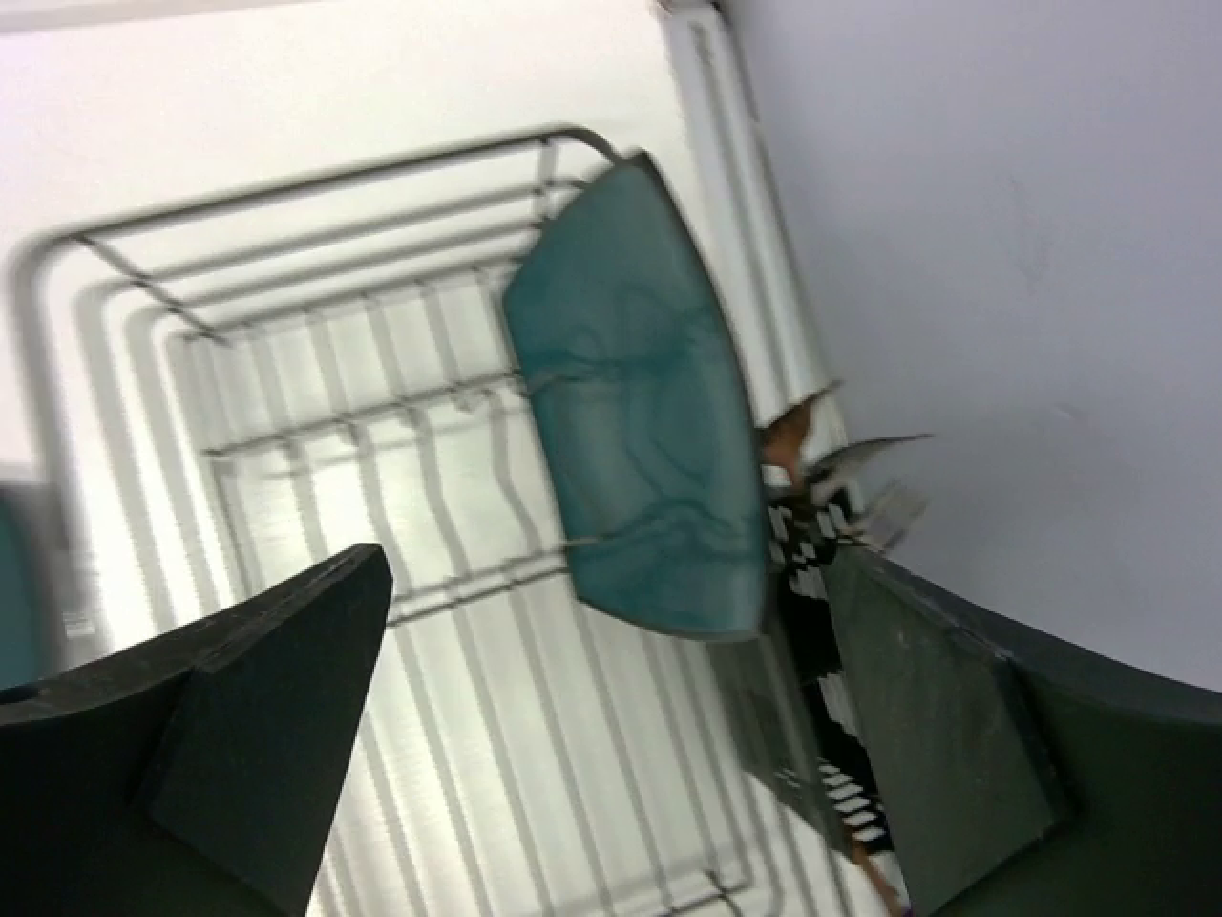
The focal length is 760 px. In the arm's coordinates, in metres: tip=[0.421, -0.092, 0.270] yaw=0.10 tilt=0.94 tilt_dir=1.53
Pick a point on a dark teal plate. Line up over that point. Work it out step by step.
Dark teal plate: at (617, 329)
Spot straight below the gripper: (521, 530)
Gap right in the image ≈ 0.029 m
Gap up in the image ≈ 0.080 m
Image right, in the arm's axes = (cos(yaw), sin(yaw)) = (cos(0.10), sin(0.10)) = (0.995, 0.100)
Image up, in the arm's axes = (-sin(yaw), cos(yaw)) = (-0.100, 0.995)
Move = gap right × image right + gap up × image up = 0.029 × (0.995, 0.100) + 0.080 × (-0.100, 0.995) = (0.021, 0.083) m
Goal = tip + move = (0.421, -0.092) + (0.021, 0.083) = (0.442, -0.009) m
Distance to move = √(0.021² + 0.083²) = 0.086 m
Lined up already (within 0.02 m)? 0.086 ≥ 0.02, so no
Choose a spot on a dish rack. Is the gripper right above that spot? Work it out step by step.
Dish rack: at (273, 381)
Spot straight below the gripper: (521, 530)
Gap right in the image ≈ -0.132 m
Gap up in the image ≈ 0.082 m
Image right, in the arm's axes = (cos(yaw), sin(yaw)) = (cos(0.10), sin(0.10)) = (0.995, 0.100)
Image up, in the arm's axes = (-sin(yaw), cos(yaw)) = (-0.100, 0.995)
Move = gap right × image right + gap up × image up = -0.132 × (0.995, 0.100) + 0.082 × (-0.100, 0.995) = (-0.140, 0.068) m
Goal = tip + move = (0.421, -0.092) + (-0.140, 0.068) = (0.281, -0.024) m
Distance to move = √((-0.140)² + 0.068²) = 0.156 m
Lined up (within 0.02 m)? 0.156 ≥ 0.02, so no
